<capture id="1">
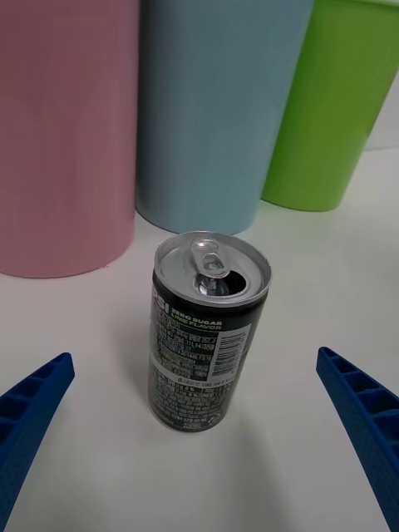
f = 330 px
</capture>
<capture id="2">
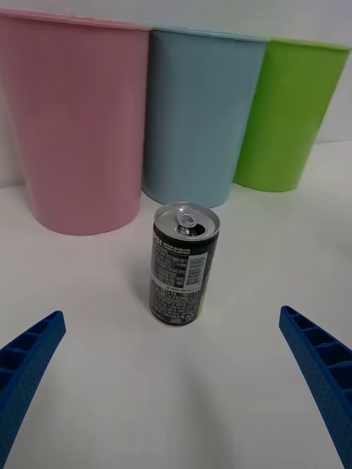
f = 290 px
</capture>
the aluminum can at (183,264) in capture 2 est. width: 0.049 m
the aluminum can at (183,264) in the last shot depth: 0.221 m
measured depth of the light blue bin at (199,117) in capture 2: 0.358 m
